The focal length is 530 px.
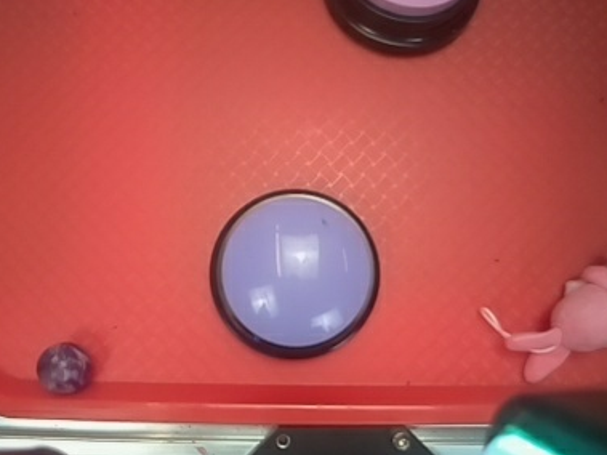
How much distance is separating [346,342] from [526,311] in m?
0.10

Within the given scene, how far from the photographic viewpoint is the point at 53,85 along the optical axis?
0.978ft

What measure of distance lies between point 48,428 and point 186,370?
0.08 metres

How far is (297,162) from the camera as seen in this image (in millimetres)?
294

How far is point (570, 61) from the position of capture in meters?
0.31

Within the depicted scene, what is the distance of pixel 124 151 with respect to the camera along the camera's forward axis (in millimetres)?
293

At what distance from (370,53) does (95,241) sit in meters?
0.18

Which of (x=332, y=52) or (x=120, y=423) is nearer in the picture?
(x=120, y=423)

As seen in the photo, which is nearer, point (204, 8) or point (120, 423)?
point (120, 423)

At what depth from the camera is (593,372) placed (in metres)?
0.28

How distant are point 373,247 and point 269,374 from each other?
86 mm

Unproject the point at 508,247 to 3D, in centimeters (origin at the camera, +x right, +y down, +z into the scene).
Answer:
(11.2, 1.0, 29.0)

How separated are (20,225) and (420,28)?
23.9 cm

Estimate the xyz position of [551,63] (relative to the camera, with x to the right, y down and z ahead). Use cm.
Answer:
(14.2, -9.5, 30.9)

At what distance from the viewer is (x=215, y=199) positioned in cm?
28.9

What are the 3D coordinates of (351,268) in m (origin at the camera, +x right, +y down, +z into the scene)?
(0.023, 0.019, 0.255)

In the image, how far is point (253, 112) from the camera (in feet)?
0.98

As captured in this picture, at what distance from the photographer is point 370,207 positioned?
0.955 ft

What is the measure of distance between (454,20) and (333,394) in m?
0.21

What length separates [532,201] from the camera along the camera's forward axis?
295 millimetres
